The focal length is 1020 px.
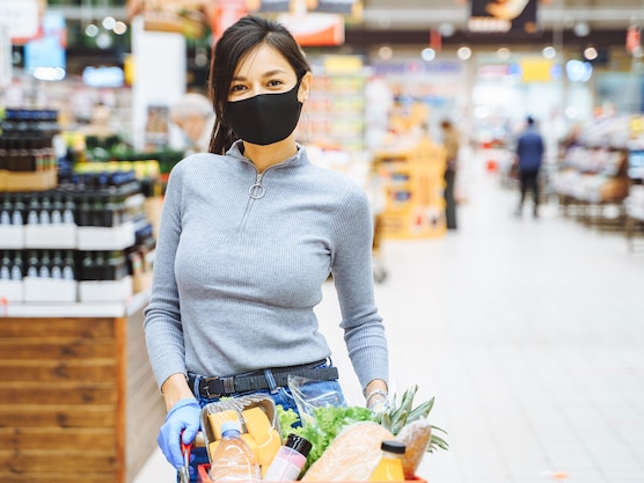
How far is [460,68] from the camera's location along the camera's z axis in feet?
111

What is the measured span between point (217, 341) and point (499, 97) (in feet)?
121

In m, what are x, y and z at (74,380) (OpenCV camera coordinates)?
(-1.04, 0.58, 4.29)

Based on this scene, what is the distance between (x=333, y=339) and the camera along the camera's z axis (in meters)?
7.57

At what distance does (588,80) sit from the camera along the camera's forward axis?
34.5 metres

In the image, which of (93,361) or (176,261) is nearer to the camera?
(176,261)

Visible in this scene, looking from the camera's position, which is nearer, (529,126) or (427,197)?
(427,197)

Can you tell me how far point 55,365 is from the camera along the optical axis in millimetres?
4292

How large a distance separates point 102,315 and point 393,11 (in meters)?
26.2

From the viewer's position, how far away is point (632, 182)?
15661 mm

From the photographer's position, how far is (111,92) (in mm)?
27611

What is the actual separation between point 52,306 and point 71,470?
694mm

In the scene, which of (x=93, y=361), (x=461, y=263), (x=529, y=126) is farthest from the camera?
(x=529, y=126)

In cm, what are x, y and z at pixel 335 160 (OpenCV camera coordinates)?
(14, -86, 1084)

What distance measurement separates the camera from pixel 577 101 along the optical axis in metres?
35.6

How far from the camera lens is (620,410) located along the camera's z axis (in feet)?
19.7

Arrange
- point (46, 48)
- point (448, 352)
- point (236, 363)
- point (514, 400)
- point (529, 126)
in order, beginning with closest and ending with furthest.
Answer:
point (236, 363) < point (514, 400) < point (448, 352) < point (529, 126) < point (46, 48)

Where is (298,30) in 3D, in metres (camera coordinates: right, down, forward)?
(-0.30, -2.65, 12.89)

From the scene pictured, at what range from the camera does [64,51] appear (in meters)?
28.0

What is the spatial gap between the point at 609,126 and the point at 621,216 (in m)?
1.59

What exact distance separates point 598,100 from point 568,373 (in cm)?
2998

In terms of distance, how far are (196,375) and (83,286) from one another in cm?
222
